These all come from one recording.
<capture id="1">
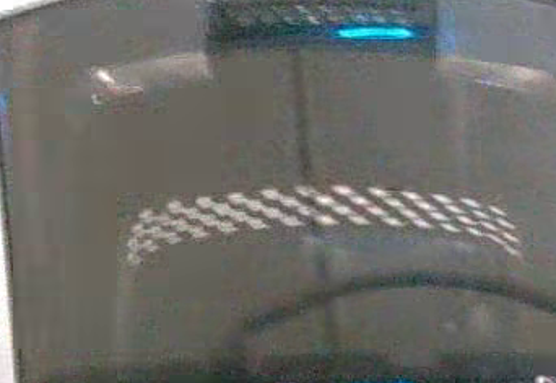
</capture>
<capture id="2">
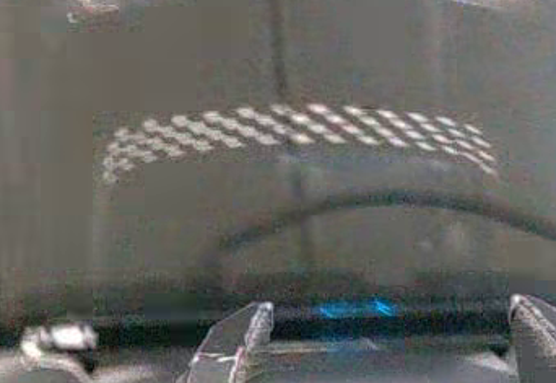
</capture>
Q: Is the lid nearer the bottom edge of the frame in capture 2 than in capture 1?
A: No.
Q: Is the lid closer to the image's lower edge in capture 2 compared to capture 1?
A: No.
